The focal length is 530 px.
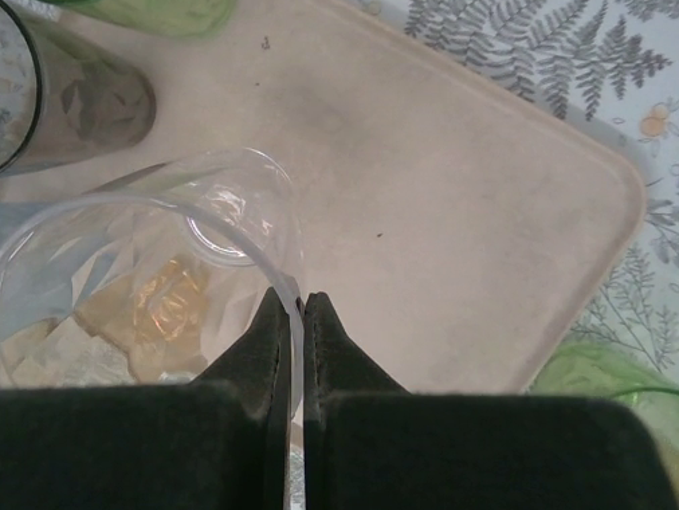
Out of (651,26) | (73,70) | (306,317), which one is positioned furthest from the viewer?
(651,26)

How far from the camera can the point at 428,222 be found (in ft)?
1.115

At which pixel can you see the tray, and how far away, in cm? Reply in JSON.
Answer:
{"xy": [454, 181], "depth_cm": 33.3}

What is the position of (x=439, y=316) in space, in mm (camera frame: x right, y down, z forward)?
(65, 40, 351)

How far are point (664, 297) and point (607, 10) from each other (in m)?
0.178

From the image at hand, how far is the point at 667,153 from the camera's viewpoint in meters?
0.323

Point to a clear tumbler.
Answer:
(132, 275)

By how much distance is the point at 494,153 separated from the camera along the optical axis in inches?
12.91

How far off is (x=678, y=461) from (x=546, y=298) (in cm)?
10.7

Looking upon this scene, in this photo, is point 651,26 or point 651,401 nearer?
point 651,401

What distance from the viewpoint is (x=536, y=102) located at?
323 mm

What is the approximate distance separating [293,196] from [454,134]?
108 millimetres

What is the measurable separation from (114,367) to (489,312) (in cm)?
24.4

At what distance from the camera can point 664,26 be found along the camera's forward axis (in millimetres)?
309

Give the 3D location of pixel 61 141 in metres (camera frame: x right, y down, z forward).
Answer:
(-0.129, -0.052, 0.234)

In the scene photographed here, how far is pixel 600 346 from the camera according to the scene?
34.2 cm

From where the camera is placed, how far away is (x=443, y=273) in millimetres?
345

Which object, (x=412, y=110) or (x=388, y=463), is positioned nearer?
(x=388, y=463)

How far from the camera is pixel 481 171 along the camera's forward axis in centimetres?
33.1
